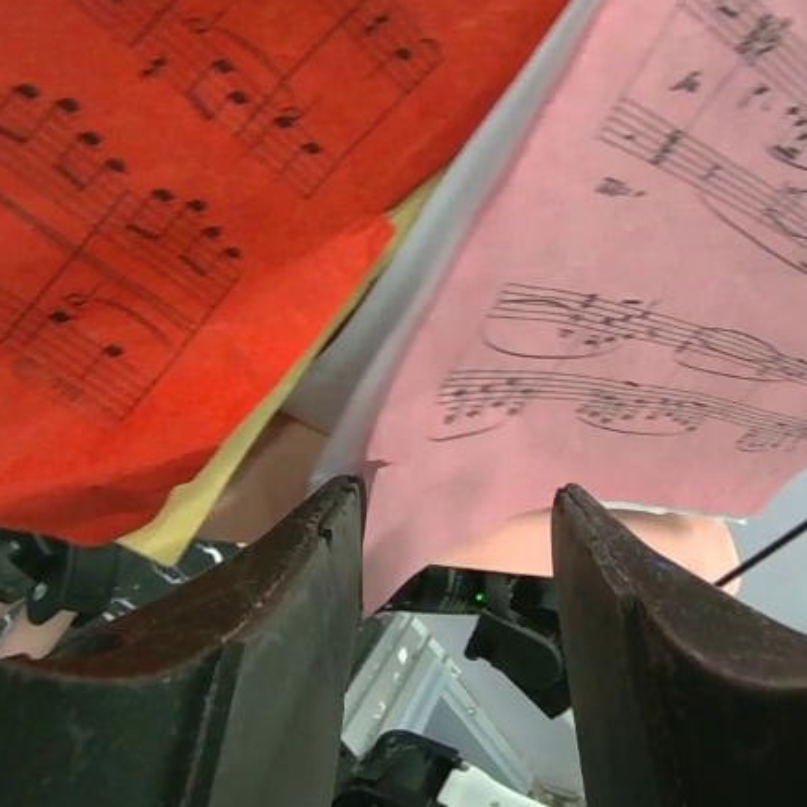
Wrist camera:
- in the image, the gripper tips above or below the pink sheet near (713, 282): Below.
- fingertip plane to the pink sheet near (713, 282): 5.1 centimeters.
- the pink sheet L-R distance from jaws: 5.7 centimeters right.
